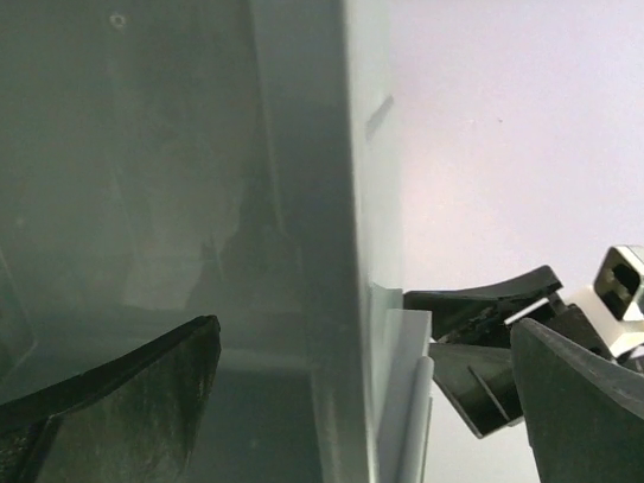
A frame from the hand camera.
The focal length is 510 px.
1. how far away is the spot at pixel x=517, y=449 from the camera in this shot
878 mm
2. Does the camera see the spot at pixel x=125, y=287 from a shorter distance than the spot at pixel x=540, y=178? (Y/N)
Y
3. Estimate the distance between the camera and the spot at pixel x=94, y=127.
293 mm
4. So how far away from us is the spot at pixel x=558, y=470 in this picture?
104 mm
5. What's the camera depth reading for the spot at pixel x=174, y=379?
118 mm
